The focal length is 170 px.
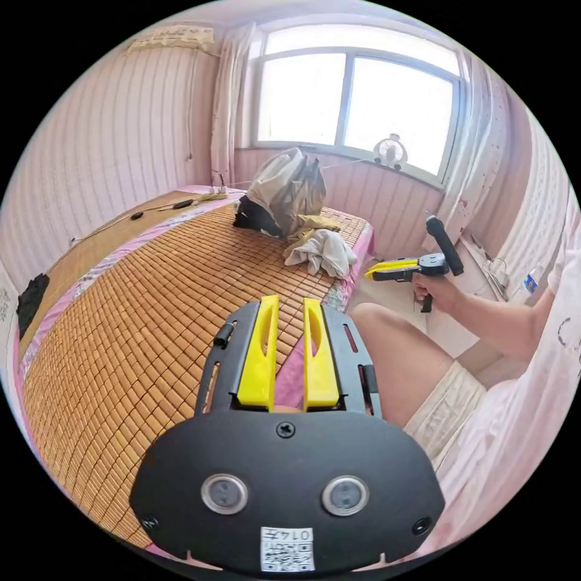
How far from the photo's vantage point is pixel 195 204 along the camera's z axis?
3.530 feet

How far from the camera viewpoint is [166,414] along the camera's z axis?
228mm

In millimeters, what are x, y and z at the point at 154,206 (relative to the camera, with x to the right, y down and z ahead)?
(-1291, -833, 1128)

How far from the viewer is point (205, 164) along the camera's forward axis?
171.9cm

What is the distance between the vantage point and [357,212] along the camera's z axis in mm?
1551

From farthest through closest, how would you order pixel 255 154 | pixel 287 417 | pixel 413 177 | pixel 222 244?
1. pixel 255 154
2. pixel 413 177
3. pixel 222 244
4. pixel 287 417

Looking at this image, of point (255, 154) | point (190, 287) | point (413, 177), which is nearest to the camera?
point (190, 287)

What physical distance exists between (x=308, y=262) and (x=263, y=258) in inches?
6.43

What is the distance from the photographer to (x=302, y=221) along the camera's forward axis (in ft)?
2.118

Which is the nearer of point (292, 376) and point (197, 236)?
point (292, 376)

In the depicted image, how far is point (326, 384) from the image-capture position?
0.067 meters

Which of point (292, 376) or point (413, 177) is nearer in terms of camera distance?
point (292, 376)

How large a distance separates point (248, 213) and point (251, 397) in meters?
0.785

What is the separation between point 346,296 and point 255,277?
0.305 m

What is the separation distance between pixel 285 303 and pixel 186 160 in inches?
94.65

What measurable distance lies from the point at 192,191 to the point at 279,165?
1457 millimetres

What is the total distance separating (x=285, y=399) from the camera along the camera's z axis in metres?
0.317

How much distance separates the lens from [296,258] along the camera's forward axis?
590 millimetres

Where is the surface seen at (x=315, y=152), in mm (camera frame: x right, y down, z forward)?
(220, -1482, 1380)

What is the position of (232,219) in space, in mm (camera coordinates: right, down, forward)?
(-340, -421, 849)

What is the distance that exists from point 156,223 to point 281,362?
1202 mm

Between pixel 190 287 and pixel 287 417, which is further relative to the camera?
pixel 190 287

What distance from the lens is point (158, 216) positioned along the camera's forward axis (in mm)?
938
